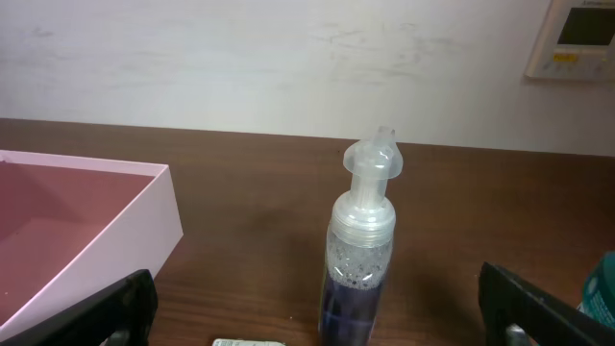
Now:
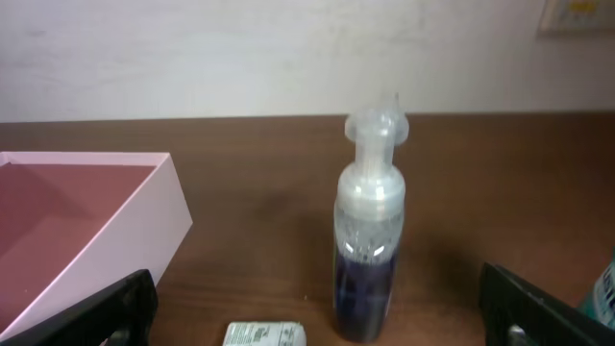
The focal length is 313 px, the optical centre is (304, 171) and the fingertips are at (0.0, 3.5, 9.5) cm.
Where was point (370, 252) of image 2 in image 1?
[359, 277]
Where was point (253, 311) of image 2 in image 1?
[238, 328]
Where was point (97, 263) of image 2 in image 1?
[91, 269]
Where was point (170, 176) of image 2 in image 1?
[167, 187]
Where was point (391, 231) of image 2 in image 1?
[380, 258]
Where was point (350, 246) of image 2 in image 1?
[339, 270]
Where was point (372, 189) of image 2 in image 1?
[365, 218]
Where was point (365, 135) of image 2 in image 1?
[361, 168]
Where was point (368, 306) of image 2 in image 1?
[352, 330]
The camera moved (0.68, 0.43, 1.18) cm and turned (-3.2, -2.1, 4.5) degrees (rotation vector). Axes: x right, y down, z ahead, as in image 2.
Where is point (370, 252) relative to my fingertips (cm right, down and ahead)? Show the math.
Same point in image 1: (359, 277)
Lens distortion: small
Without the rotation = (359, 277) rotated by (3.2, 2.1, -4.5) degrees = (377, 254)
Disparity in x = 377 - 370 = 7 px, too small to triangulate
Depth by eye ≈ 18.5 cm
Right of the camera = (x - centre x) × depth / focal length = (370 - 304) × 18.5 / 313 = 3.9 cm
Down from the camera = (y - centre y) × depth / focal length = (252 - 171) × 18.5 / 313 = 4.8 cm
From the fingertips = (right, down, depth) - fingertips = (3.9, 4.8, 18.5) - (0.0, 3.5, 9.5) = (3.9, 1.3, 9.0) cm
Between the fingers? no
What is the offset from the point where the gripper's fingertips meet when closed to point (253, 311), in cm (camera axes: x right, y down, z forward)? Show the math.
Same point in image 1: (238, 328)
Lens distortion: small
Without the rotation = (238, 328) rotated by (3.2, 2.1, -4.5) degrees = (263, 310)
Disparity in x = 263 - 253 = 10 px
Pixels from centre = 263 - 304 = -41 px
Depth = (focal length × move right - pixels from centre × move ahead) / disparity = (313 × 0.68 - (-41) × 1.18) / 10 = (212.84 - (-48.38)) / 10 = 261.22 / 10 = 26.1 cm
Right of the camera = (x - centre x) × depth / focal length = (253 - 304) × 26.1 / 313 = -4.3 cm
Down from the camera = (y - centre y) × depth / focal length = (311 - 171) × 26.1 / 313 = 11.7 cm
From the fingertips = (right, down, depth) - fingertips = (-4.3, 11.7, 26.1) - (0.0, 3.5, 9.5) = (-4.3, 8.2, 16.6) cm
Between the fingers? no
